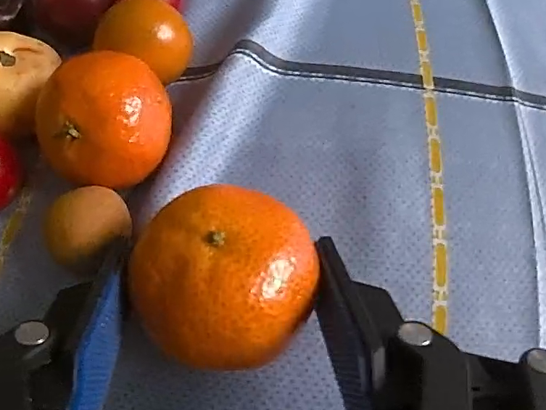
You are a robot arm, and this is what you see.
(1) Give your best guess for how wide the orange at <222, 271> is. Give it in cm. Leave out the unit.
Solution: 4.3
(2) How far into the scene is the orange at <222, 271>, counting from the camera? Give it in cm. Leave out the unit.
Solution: 9.4
